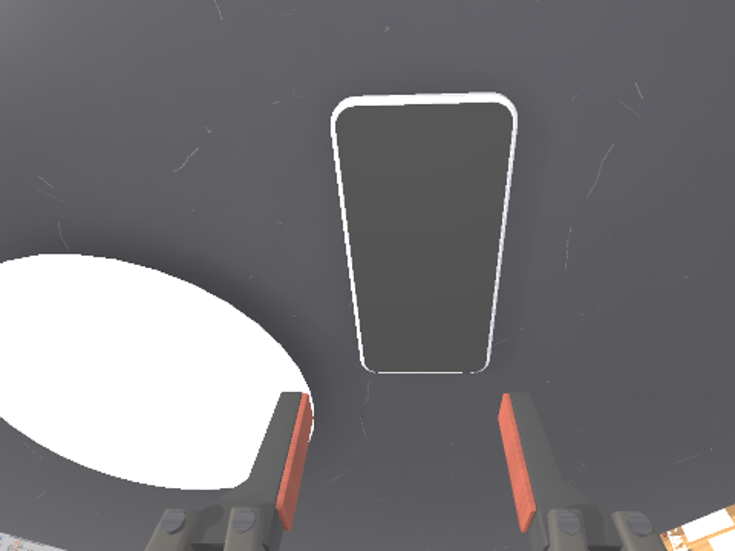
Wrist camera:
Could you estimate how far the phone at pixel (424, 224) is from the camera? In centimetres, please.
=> 18.1 cm
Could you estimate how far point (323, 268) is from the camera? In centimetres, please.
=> 21.1 cm
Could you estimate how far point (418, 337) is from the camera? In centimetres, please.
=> 22.0 cm
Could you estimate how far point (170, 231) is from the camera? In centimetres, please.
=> 20.8 cm
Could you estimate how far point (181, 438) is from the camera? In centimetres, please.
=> 30.0 cm
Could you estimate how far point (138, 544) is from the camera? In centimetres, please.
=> 41.5 cm
